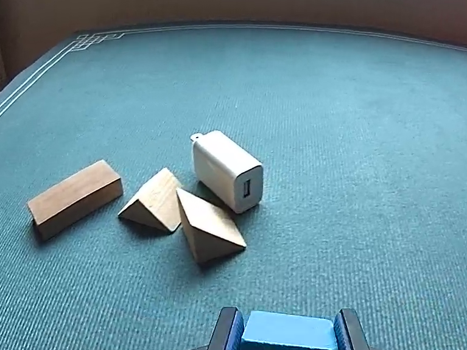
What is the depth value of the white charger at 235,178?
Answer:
About 7.6 in.
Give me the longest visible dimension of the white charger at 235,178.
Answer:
About 2.2 in.
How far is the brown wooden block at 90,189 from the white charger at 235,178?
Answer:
About 3.6 in.
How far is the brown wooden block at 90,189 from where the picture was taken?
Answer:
About 7.9 in.
